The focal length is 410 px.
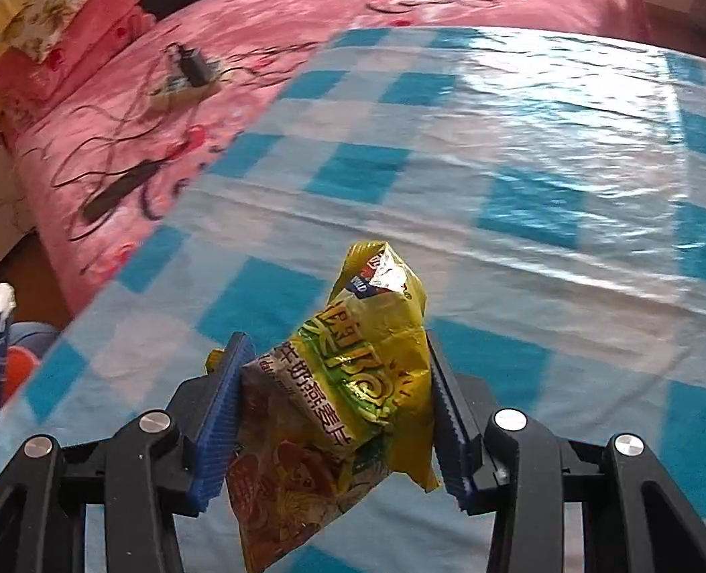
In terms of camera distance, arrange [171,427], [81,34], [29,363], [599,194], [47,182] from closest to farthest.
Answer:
[171,427] → [599,194] → [29,363] → [47,182] → [81,34]

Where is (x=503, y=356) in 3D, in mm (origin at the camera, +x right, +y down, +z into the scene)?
(63, 31, 165)

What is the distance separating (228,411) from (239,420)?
0.48 inches

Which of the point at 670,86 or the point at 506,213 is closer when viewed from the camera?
the point at 506,213

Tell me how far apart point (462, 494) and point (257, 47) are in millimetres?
907

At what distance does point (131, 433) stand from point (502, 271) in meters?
0.169

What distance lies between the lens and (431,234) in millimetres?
214

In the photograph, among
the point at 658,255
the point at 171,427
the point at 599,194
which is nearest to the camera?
the point at 171,427

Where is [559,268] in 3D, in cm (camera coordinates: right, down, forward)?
(9.9, -0.7, 18.1)

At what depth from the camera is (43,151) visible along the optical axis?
2.561 ft

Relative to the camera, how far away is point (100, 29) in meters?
1.125

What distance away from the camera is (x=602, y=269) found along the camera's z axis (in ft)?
0.571

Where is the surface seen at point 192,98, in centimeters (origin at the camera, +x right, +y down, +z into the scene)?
(-29.6, -33.9, 66.1)

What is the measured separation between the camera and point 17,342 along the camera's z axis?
1.378ft

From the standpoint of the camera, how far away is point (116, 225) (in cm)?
46.7

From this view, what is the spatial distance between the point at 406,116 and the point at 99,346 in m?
0.267

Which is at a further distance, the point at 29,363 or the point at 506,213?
the point at 29,363

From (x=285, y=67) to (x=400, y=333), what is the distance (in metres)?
0.683

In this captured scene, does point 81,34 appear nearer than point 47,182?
No

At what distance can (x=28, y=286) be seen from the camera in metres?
1.269

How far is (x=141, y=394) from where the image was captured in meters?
0.196

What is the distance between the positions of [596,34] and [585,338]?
2.387 ft

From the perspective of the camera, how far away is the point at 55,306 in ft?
3.772
